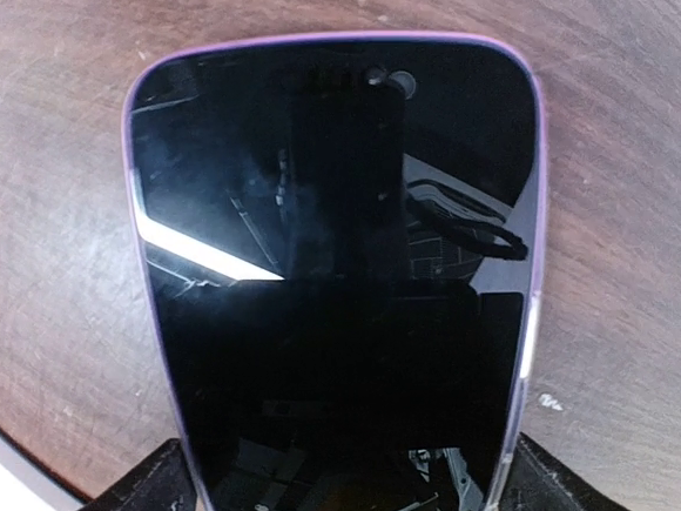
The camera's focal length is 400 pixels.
How far are the spot at (x=451, y=251) and the spot at (x=539, y=219) from each other? (Unit: centimeters) Number only. 2.5
What's the camera depth reading for the spot at (x=451, y=251)? (Unit: centimeters) Number only. 7.2
Give me the depth of the spot at (x=632, y=121). (Unit: centimeters) Number only. 7.4
i need the depth for the spot at (x=420, y=91)
(Unit: centimeters) Number only. 6.4
Need depth of the spot at (x=181, y=31) from the camera. (Unit: centimeters) Number only. 7.1
